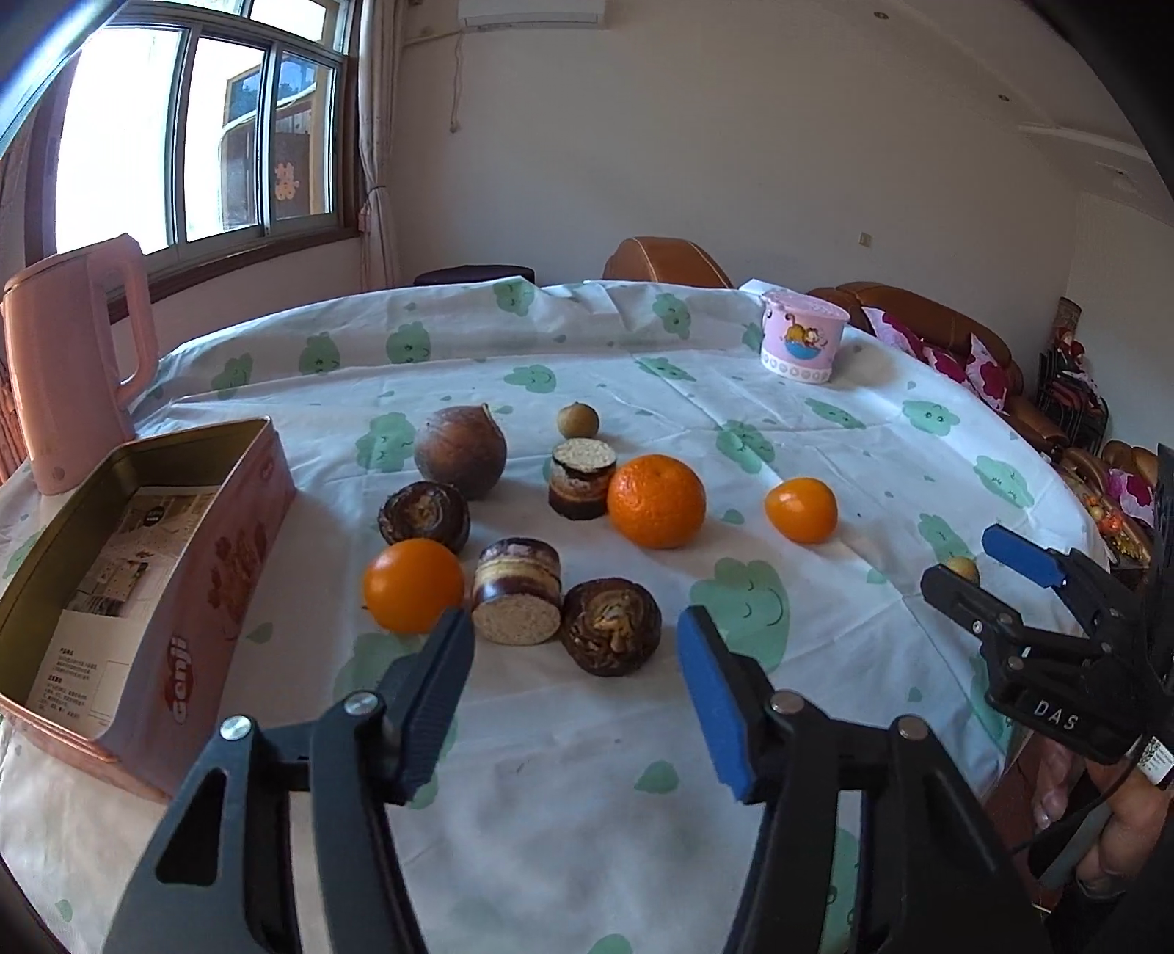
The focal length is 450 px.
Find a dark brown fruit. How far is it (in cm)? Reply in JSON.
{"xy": [611, 634], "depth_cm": 14.4}
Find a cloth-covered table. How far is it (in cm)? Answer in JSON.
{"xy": [513, 770], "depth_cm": 12.0}
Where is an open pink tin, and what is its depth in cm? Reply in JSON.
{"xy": [219, 580], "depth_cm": 14.0}
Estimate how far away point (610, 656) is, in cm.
14.4
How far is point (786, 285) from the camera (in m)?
2.27
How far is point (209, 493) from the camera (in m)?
0.22
